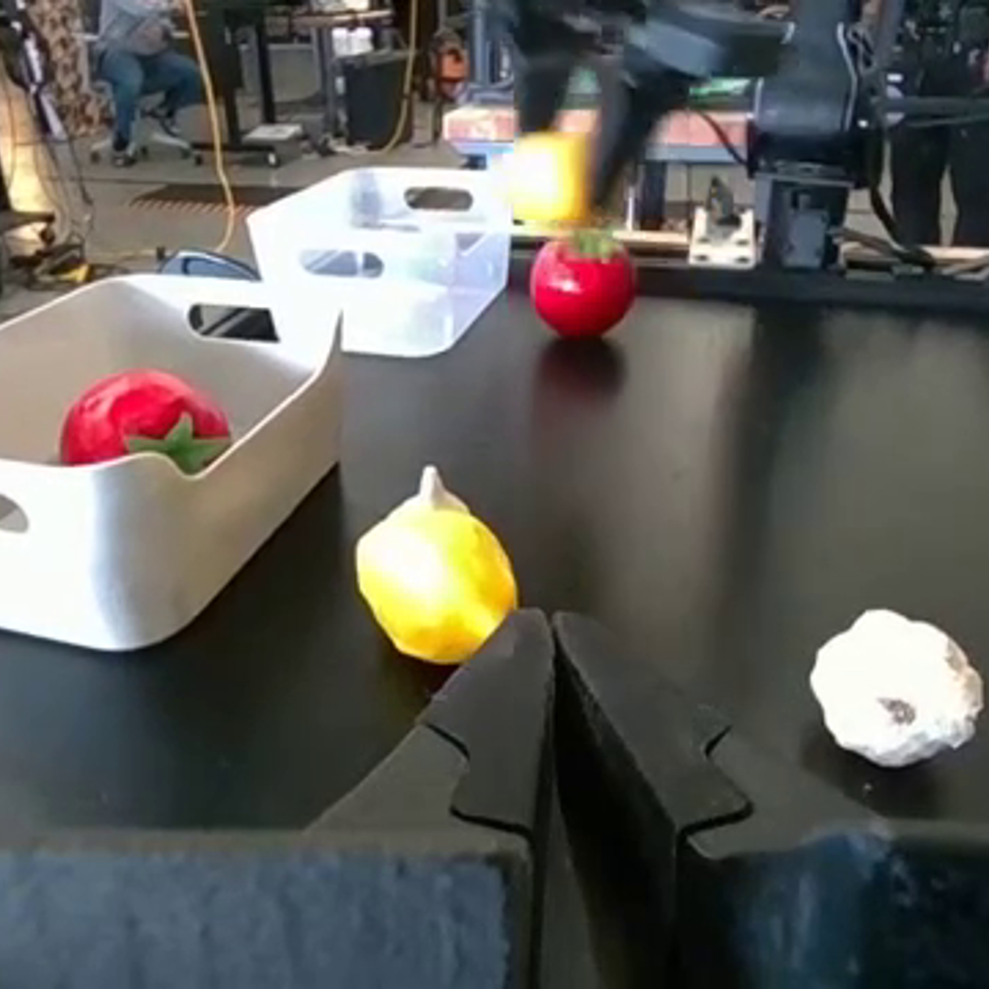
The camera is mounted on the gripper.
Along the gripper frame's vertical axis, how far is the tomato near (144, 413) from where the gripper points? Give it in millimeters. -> It's 34 mm down in the gripper's frame.
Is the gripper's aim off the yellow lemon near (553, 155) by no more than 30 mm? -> Nope.
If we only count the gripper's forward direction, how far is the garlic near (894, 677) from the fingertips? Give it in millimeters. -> About 130 mm.
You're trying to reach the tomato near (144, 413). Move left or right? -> Going by the photo, left.
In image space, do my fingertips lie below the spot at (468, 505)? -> Yep.
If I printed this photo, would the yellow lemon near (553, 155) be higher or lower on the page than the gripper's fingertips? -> In the photo, the yellow lemon near (553, 155) appears higher than the gripper's fingertips.
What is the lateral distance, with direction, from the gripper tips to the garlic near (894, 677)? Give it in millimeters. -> That's 111 mm right.
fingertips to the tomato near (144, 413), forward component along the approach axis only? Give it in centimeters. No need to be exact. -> About 26 cm.
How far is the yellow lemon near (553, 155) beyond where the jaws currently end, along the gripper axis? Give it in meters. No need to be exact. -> Estimated 0.39 m.
